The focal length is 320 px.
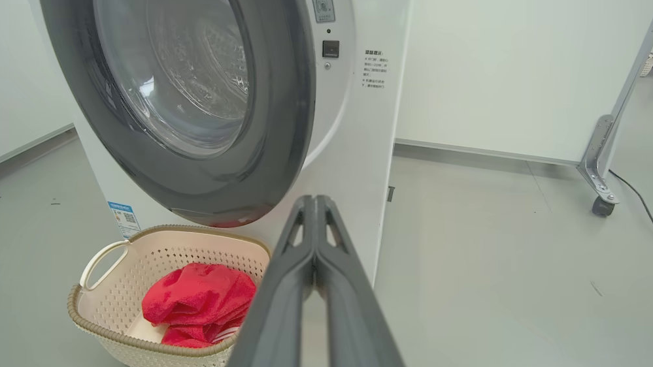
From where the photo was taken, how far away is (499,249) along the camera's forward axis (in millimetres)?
771

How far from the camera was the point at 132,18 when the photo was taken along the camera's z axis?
0.449 meters

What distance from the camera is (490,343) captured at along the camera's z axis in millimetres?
566

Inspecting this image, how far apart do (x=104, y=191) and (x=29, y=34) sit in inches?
30.21

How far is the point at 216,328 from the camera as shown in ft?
1.644

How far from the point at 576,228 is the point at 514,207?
0.481 feet

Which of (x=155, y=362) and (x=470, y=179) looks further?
(x=470, y=179)

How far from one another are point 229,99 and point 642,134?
5.544ft

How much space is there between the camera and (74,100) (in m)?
0.508

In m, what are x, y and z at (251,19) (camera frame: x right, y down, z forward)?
(-0.066, -0.147, 0.278)

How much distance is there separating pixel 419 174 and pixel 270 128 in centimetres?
80.1

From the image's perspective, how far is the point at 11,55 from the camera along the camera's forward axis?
0.875 m

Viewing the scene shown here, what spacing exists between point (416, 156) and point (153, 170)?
0.892 metres

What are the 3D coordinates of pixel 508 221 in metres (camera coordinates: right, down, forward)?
(0.466, 0.098, 0.859)

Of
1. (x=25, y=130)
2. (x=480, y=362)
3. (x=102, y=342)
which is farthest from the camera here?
(x=25, y=130)

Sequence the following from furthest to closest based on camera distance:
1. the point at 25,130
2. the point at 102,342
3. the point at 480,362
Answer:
the point at 25,130 > the point at 480,362 > the point at 102,342

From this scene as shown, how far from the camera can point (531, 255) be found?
758 millimetres

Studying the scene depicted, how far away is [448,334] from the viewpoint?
1.892 feet

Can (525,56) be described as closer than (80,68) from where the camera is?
No

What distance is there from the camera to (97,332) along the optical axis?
15.33 inches

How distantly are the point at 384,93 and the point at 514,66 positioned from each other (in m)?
0.688

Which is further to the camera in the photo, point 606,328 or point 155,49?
point 606,328

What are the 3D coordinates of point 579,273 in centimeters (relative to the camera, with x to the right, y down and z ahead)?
(53.8, 19.2, 71.6)
